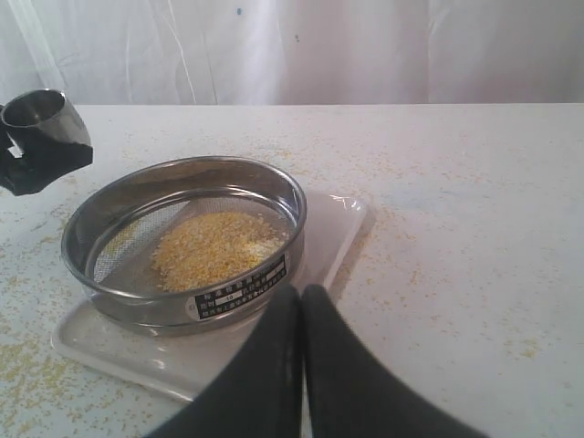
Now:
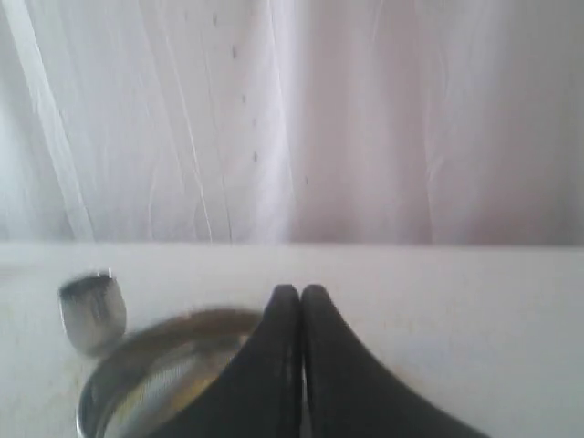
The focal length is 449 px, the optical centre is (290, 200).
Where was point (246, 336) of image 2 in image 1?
[234, 182]
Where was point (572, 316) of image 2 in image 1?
[565, 161]
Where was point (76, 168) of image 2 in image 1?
[42, 22]
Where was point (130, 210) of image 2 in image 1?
[107, 71]
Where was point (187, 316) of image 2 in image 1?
[172, 162]
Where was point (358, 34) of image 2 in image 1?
out of view
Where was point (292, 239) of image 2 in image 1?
[281, 101]
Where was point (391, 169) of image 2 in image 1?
[388, 18]
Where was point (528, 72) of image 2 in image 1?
out of view
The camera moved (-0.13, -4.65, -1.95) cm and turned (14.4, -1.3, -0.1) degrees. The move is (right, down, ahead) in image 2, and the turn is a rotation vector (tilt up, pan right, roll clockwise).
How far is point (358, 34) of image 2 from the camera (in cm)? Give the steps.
Match in image 1: out of view, so can't triangulate
Depth by eye ≈ 71.7 cm
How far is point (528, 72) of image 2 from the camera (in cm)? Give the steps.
Match in image 1: out of view, so can't triangulate
Depth by eye ≈ 67.0 cm
